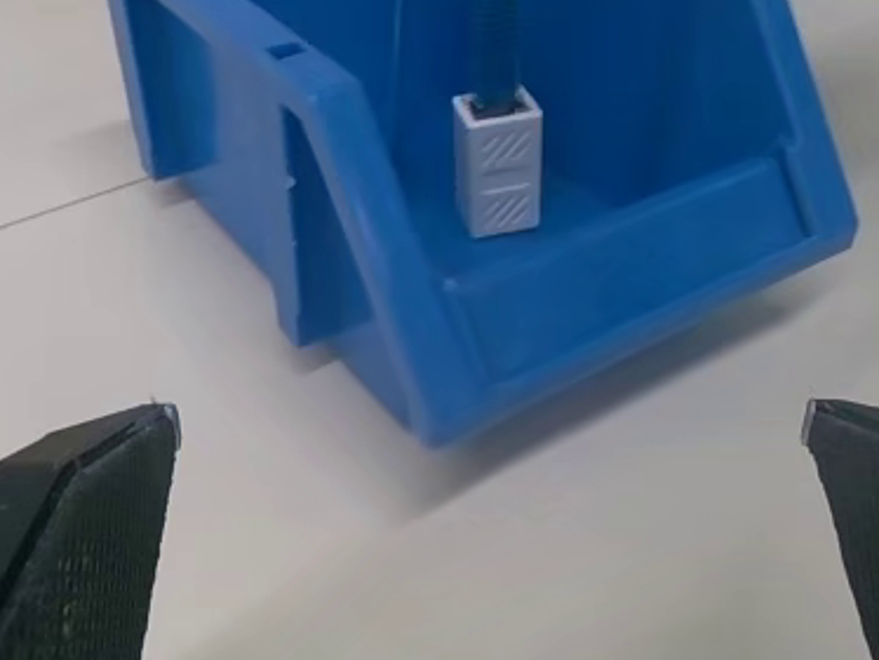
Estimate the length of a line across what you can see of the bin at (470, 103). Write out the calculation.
Physical size ≈ 17.0 cm
Opposite edges: (194, 193), (789, 1)
Apparent size = √((789 - 194)² + (193 - 1)²) = 625 px
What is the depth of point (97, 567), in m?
0.078
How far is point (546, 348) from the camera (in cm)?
19.4
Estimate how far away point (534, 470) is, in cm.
21.5
